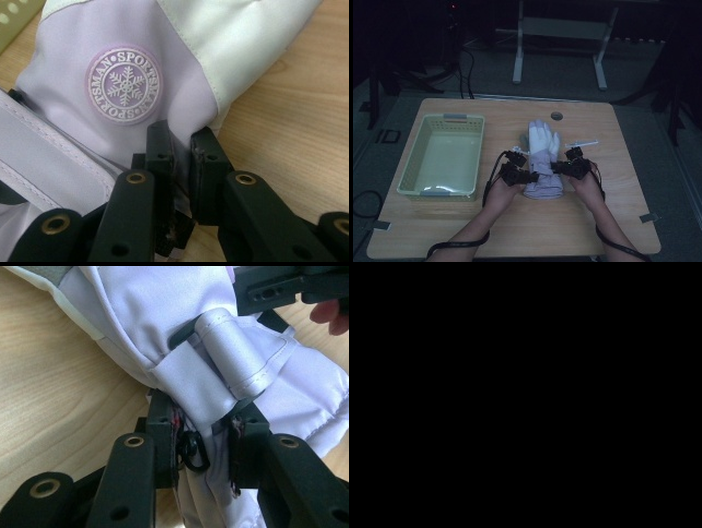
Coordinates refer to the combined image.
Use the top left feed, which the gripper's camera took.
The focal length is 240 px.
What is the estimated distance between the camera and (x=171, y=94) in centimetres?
8.9

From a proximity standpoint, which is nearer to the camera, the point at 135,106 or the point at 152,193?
the point at 152,193

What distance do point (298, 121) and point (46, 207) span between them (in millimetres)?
141

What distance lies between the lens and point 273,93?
0.159 metres

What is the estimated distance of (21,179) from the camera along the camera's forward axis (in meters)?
0.073

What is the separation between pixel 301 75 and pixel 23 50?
25.2cm

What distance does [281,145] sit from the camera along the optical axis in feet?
0.475

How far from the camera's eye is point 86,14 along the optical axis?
0.077 m

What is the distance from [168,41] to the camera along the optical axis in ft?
0.270

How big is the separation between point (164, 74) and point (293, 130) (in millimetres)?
99

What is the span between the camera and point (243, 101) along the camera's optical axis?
161 millimetres

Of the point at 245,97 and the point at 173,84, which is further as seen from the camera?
the point at 245,97

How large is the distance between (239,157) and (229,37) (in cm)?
8.1

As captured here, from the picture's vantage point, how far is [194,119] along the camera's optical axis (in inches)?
3.59

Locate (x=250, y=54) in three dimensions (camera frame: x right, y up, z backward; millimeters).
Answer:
(27, 27, -87)

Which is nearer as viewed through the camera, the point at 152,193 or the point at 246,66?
the point at 152,193

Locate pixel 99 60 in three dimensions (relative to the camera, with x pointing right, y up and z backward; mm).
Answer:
(-25, 24, -79)
